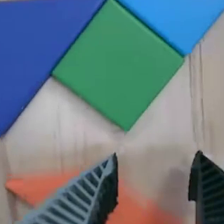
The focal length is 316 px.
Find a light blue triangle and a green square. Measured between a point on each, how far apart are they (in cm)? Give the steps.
Light blue triangle: pixel (181, 7), depth ≈ 12.3 cm
Green square: pixel (119, 67), depth ≈ 12.5 cm
Difference across the image ≈ 3.3 cm
Depth difference = 12.5 − 12.3 = 0.2 cm
Distance = √(difference across the image² + depth difference²) = √(3.3² + 0.2²) = 3.3 cm
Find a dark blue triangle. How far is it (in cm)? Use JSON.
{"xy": [16, 52], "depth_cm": 12.3}
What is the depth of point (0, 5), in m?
0.120
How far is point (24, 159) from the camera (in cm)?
13.2
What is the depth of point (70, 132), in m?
0.131
